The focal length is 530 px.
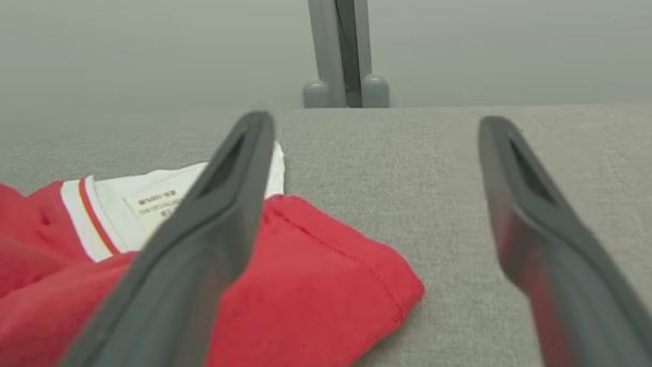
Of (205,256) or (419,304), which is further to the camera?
(419,304)

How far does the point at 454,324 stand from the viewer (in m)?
0.223

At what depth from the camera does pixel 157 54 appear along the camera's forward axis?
782 mm

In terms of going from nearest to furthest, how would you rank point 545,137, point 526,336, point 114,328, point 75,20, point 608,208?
1. point 114,328
2. point 526,336
3. point 608,208
4. point 545,137
5. point 75,20

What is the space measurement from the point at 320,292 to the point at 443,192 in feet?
0.413

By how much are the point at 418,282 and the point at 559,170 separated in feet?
0.467

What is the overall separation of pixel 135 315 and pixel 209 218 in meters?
0.019

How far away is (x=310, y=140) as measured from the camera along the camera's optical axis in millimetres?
377

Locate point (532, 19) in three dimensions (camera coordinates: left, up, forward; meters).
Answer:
(-0.278, 0.221, 0.664)

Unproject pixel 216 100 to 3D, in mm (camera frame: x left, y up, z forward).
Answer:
(163, 127, 805)

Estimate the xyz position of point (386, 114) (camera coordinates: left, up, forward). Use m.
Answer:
(-0.048, 0.055, 0.405)

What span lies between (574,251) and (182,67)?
0.775m

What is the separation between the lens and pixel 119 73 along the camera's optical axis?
81.0 centimetres

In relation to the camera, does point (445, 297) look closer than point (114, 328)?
No

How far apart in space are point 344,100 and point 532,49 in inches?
11.10

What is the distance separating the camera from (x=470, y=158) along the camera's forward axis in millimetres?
332

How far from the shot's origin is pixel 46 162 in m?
0.393

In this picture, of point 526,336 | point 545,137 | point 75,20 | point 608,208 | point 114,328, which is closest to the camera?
point 114,328

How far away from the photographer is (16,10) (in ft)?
2.571

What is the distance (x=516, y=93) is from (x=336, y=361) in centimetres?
62.4

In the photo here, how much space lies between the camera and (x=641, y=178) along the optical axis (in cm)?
29.0

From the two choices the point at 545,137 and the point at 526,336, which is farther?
the point at 545,137

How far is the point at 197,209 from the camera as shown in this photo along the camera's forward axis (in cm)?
8.6
